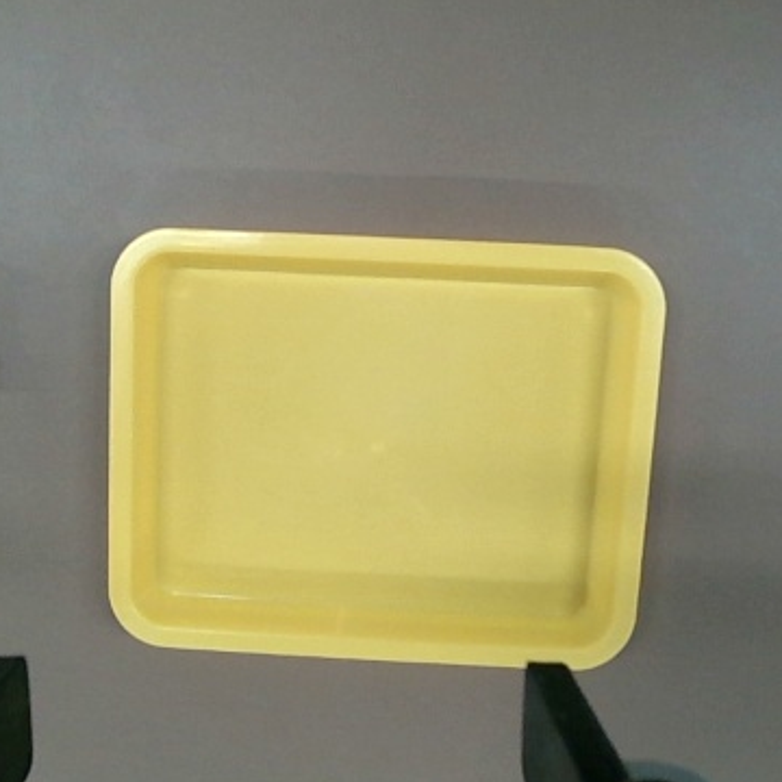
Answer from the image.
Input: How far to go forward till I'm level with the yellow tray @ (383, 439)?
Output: Around 380 mm forward.
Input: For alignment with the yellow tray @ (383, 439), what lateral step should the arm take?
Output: Just about 41 mm right.
